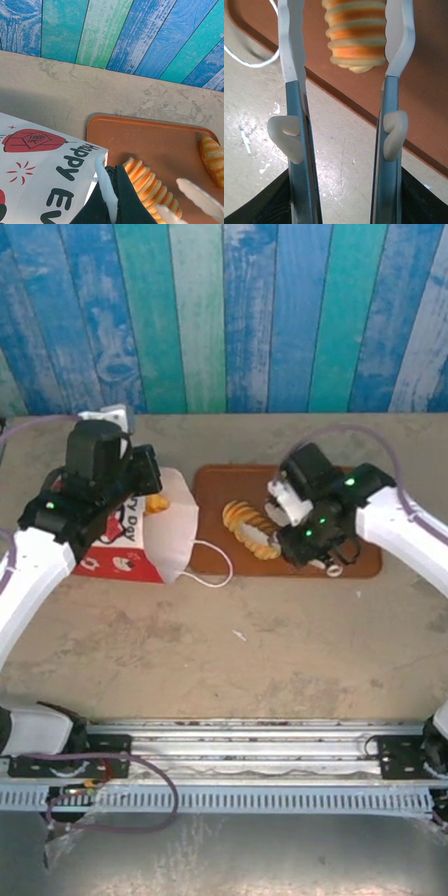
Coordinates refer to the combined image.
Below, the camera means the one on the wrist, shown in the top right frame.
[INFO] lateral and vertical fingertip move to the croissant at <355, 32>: right: 0.9 cm, up: 5.8 cm
